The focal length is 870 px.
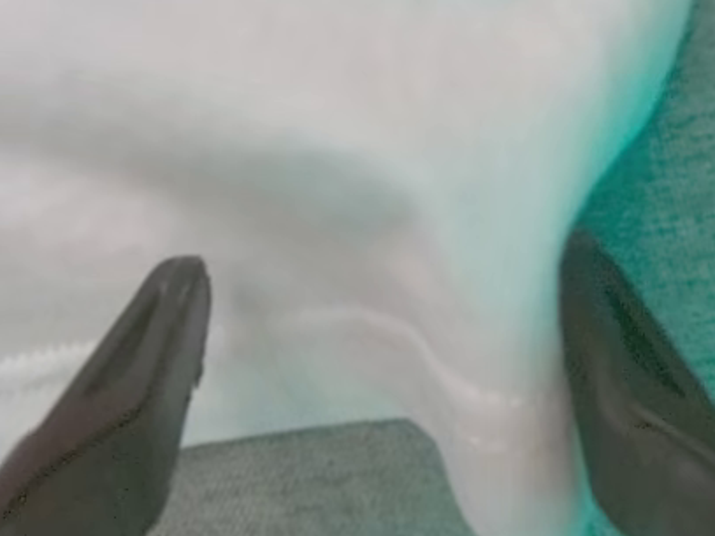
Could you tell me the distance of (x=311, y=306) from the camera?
0.112m

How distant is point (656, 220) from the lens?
0.334ft

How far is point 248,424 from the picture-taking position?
123 millimetres

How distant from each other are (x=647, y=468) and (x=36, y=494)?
0.173 feet

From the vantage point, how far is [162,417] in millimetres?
88

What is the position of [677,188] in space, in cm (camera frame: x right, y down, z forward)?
(3.7, -0.9, 10.0)

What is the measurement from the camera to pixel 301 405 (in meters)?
0.119

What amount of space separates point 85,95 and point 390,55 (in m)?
0.039

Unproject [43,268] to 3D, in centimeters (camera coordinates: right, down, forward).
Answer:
(-4.4, 0.0, 12.0)

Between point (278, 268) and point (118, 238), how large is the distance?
0.076ft

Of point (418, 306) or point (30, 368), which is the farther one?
point (30, 368)

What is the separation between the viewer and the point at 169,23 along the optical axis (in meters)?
0.103

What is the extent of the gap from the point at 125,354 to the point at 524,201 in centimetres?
4.5

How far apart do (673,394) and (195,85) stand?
0.062 metres

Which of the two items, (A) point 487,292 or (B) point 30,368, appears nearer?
(A) point 487,292

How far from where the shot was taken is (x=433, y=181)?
9.3 cm

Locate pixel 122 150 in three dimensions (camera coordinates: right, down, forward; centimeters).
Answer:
(-3.0, -1.5, 11.0)

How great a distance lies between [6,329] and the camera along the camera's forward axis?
12.6 centimetres

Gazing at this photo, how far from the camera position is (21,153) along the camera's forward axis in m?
0.117

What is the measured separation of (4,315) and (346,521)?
0.057 metres
